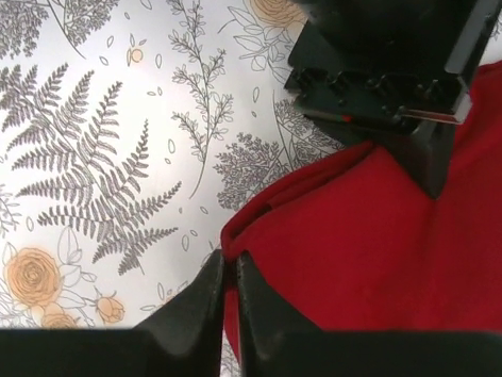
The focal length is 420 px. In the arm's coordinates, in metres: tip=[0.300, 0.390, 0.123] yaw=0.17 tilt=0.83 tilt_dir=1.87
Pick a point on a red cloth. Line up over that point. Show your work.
Red cloth: at (365, 253)
Spot straight below the gripper: (257, 228)
Offset right in the picture: about 0.057 m
Offset up in the picture: about -0.009 m
Picture right, in the arm's axes = (cos(yaw), sin(yaw)) = (cos(0.17), sin(0.17)) = (0.986, 0.169)
Picture up, in the arm's axes = (-sin(yaw), cos(yaw)) = (-0.169, 0.986)
Move = offset right * picture right + offset up * picture up = 0.057 * (0.986, 0.169) + (-0.009) * (-0.169, 0.986) = (0.058, 0.001) m
Goal = tip + move = (0.300, 0.390) + (0.058, 0.001) = (0.358, 0.391) m
Length of the move = sqrt(0.058^2 + 0.001^2) = 0.058 m
Lined up before the move (within 0.02 m)? 0.058 >= 0.02, so no
